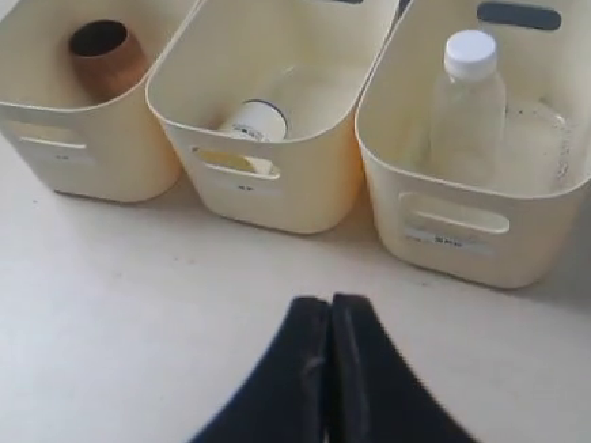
Prompt: Checking: how far is the point at (25, 127) from my camera right now in cm? Just the number.
Response: 59

Prompt: What's the spatial distance between the point at (398, 237) and the white paper cup at (254, 120) in cm? Just the number.
Response: 18

Prompt: Could you work out the distance between the point at (30, 188) and the point at (466, 347) in cm? Just the number.
Response: 45

Prompt: Checking: how far is the white paper cup at (254, 120) from my camera right now in cm? Just the number.
Response: 62

Prompt: Let me check the distance from the point at (26, 152) to the point at (458, 381). (Unit: cm) Just the number.
Response: 42

Prompt: What is the distance between the camera and the point at (458, 381) in cm? Just the number.
Response: 51

Prompt: In this picture, how far from the camera is the point at (398, 237) in cm? Just the number.
Response: 54

Prompt: How much further away from here is the point at (26, 152) than the point at (330, 389) in cm? Just the number.
Response: 53

